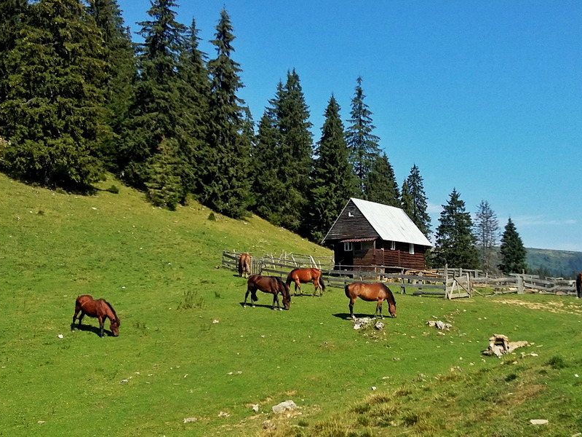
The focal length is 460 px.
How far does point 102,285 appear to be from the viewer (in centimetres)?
2567

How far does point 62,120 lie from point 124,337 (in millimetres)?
31372

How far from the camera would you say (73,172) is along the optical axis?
41695 millimetres

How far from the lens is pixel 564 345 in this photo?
13189mm

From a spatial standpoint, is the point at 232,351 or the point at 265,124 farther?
the point at 265,124

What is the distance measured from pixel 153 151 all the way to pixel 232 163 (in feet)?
31.6

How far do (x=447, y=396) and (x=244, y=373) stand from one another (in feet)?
21.4

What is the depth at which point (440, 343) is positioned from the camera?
694 inches

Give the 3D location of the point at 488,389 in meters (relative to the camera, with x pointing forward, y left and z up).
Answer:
(9.06, -3.93, -3.39)

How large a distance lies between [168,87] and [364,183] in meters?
32.2

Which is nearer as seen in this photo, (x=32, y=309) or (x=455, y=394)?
(x=455, y=394)

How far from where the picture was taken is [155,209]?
46.6 m

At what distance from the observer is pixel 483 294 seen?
31558 millimetres

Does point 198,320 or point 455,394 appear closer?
point 455,394

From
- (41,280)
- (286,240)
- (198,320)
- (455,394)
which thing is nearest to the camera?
(455,394)

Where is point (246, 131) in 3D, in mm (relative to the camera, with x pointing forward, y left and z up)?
(63095, 6155, 11986)

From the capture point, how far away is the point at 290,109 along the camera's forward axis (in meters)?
67.3

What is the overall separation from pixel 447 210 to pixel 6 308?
66.5m

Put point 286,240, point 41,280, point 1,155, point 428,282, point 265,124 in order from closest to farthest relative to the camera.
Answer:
1. point 41,280
2. point 428,282
3. point 1,155
4. point 286,240
5. point 265,124

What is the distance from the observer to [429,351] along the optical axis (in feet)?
53.0

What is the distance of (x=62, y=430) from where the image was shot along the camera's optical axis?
9931mm

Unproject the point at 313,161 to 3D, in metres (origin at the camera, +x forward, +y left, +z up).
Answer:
(68.03, -3.32, 8.50)

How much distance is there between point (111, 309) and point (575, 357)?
15.1 metres
